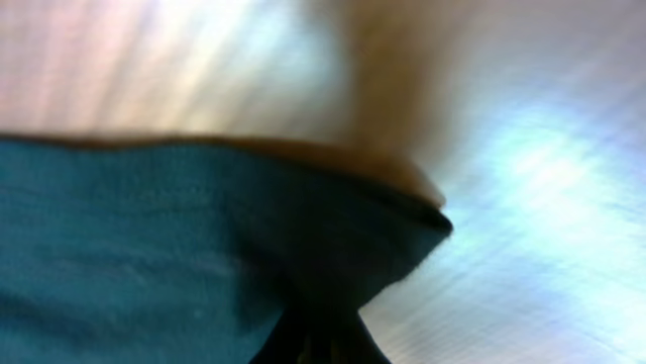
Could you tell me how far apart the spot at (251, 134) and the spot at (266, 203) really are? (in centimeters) 1.8 centimeters
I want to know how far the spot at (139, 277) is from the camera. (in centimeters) 9.5 centimeters
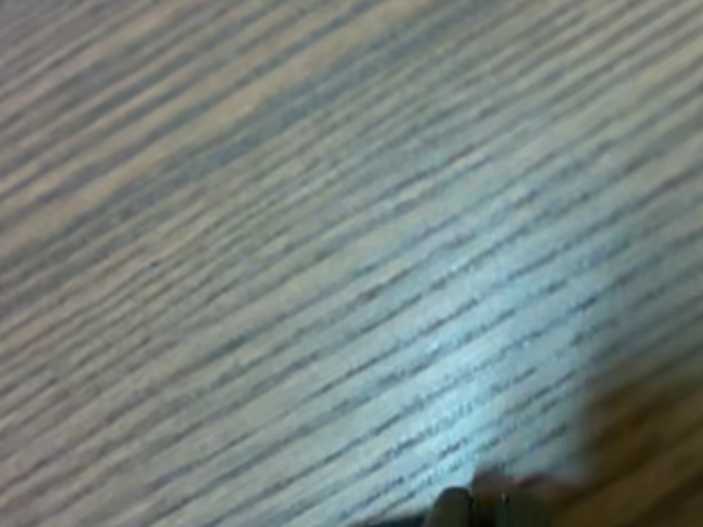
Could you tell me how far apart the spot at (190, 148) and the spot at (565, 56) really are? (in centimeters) 6.8 centimeters
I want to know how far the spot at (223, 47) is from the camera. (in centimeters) 13.6 centimeters
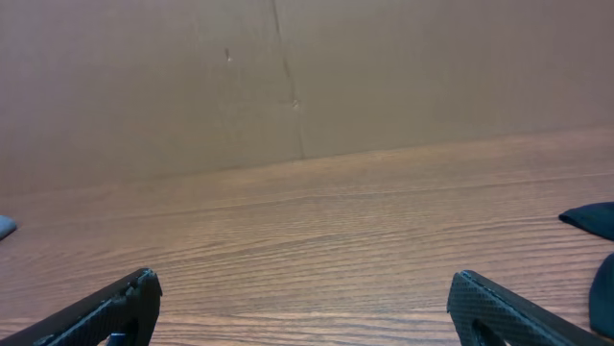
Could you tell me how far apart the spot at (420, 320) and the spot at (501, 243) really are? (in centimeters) 14.1 centimeters
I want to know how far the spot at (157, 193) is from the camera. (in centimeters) 62.9 centimeters
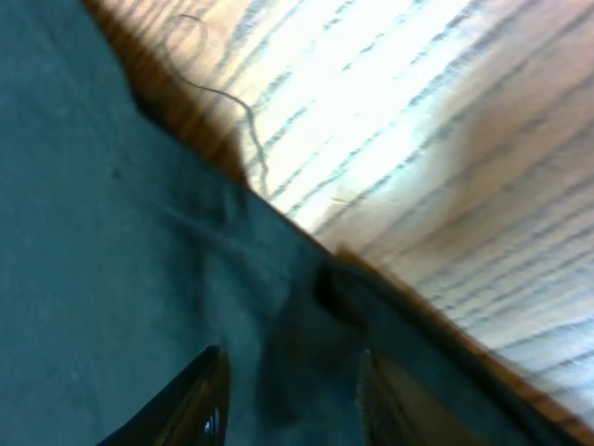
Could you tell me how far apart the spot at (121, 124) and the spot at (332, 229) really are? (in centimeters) 8.0 centimeters
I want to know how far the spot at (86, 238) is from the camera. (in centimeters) 15.4 centimeters
